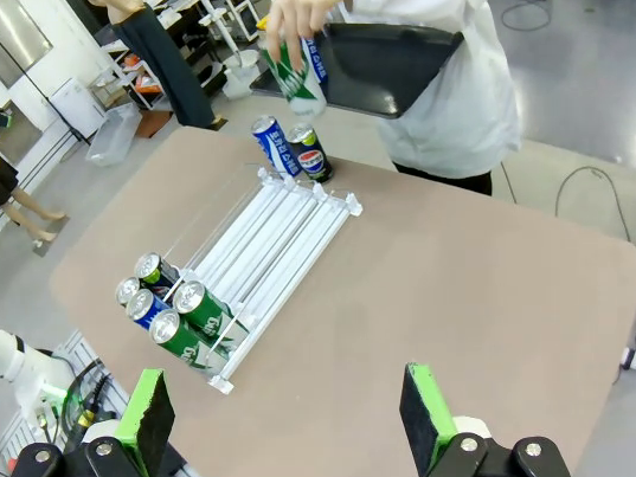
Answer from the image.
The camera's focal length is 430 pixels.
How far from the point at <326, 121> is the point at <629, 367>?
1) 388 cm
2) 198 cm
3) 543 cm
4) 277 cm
2
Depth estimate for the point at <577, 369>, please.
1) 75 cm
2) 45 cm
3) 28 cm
2
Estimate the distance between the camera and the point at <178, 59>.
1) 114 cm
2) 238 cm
2
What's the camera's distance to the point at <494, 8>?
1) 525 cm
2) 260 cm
2
